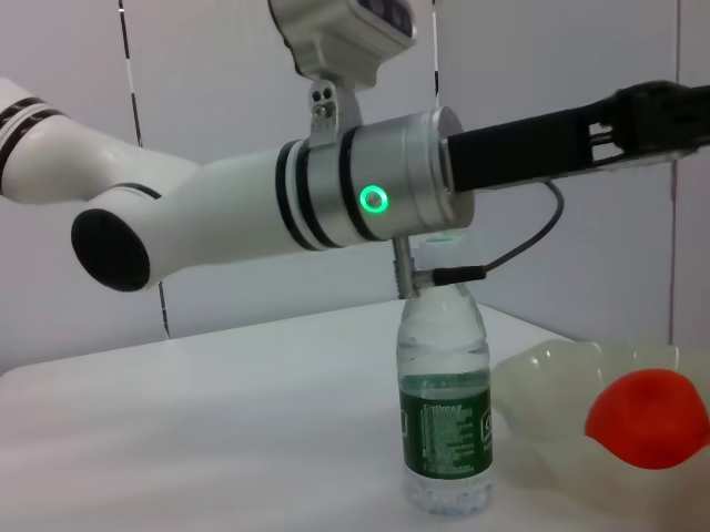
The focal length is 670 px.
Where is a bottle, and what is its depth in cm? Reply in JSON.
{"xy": [442, 346], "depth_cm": 41.6}
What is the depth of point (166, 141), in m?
0.833
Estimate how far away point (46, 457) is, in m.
0.559
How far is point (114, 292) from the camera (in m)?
0.843
